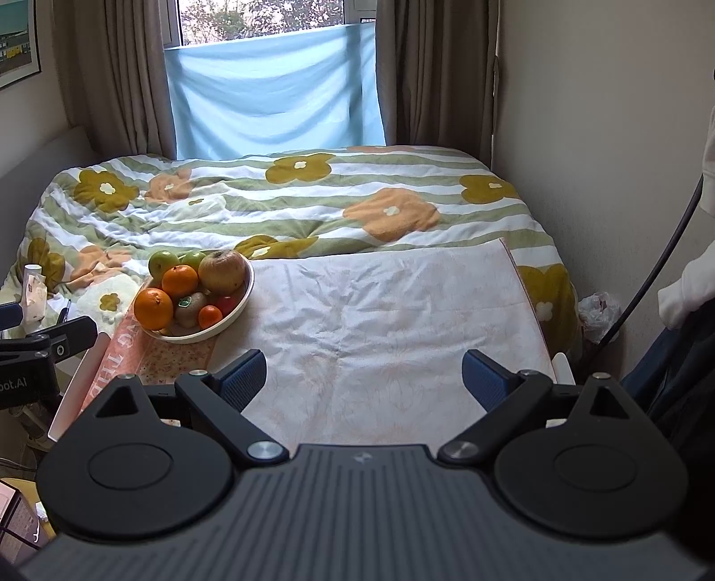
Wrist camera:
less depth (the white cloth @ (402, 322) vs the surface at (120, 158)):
the white cloth @ (402, 322)
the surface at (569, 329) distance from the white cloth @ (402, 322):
519 mm
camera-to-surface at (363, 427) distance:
333 mm
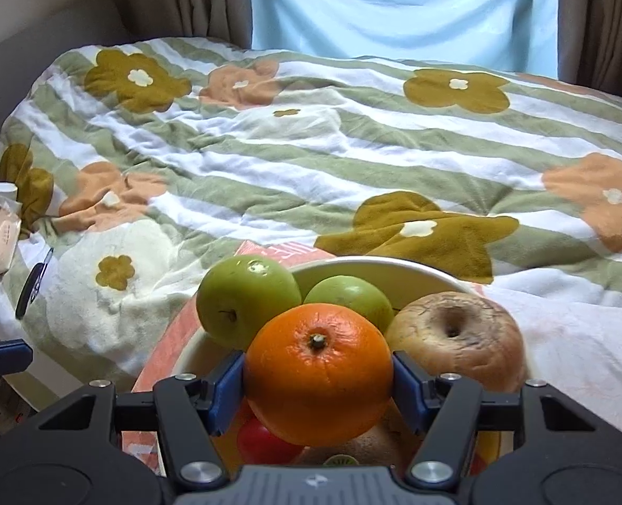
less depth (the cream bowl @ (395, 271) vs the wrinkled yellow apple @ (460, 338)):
the wrinkled yellow apple
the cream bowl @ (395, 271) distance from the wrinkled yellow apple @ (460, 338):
79 mm
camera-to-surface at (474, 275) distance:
495 mm
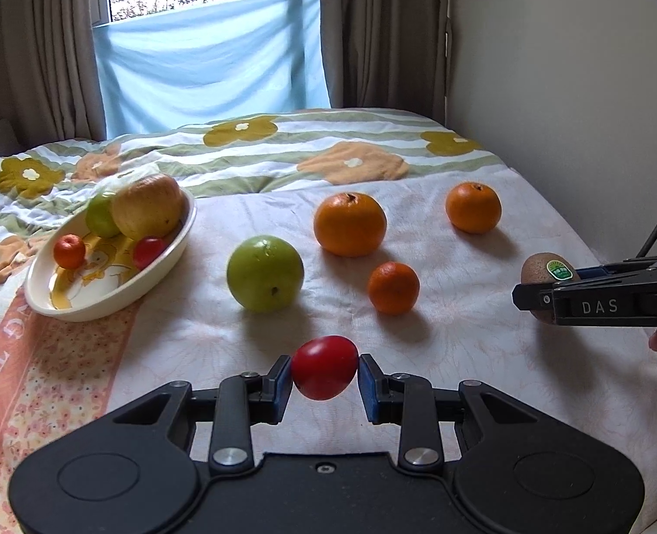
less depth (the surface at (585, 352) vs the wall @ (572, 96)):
the surface at (585, 352)
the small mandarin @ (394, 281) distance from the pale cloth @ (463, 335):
64 mm
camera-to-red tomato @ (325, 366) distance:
129 mm
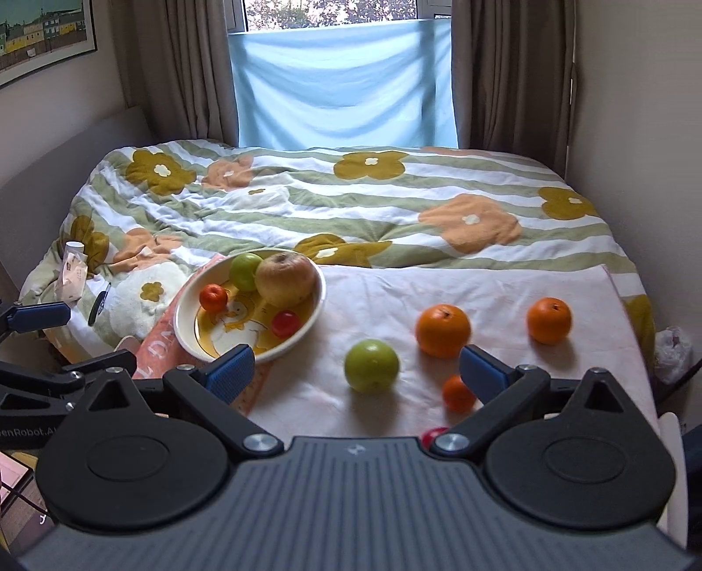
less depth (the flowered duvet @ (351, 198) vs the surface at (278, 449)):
the surface at (278, 449)
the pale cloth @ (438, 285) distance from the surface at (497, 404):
362 mm
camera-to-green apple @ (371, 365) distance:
291 mm
